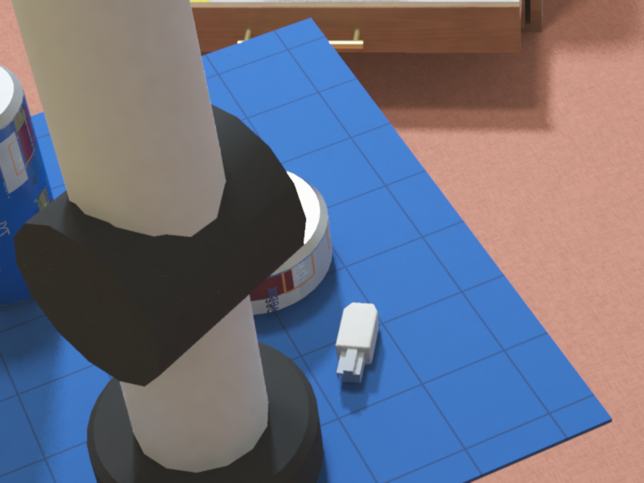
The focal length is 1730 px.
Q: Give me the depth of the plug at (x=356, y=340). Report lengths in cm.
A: The camera is 86.5 centimeters from the plug at (x=356, y=340).
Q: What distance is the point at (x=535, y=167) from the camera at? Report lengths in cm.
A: The depth is 225.9 centimeters.
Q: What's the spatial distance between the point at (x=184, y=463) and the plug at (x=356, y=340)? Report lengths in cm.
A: It comes to 12.3 centimeters.
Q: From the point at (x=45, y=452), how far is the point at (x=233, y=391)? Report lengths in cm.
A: It comes to 13.6 centimeters.
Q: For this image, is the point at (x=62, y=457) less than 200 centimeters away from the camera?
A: Yep.
